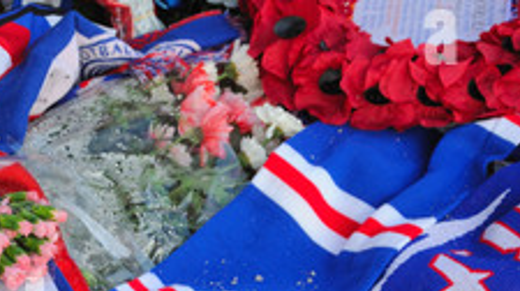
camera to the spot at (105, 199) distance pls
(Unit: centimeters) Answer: About 166.4 centimeters
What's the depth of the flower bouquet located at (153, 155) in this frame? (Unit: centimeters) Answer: About 169.3 centimeters
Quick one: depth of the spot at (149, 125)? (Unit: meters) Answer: About 1.710 meters
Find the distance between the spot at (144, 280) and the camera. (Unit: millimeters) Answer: About 1622 millimeters
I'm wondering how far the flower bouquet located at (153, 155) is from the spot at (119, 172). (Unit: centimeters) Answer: About 4.4 centimeters
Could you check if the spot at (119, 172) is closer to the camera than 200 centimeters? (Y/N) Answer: Y
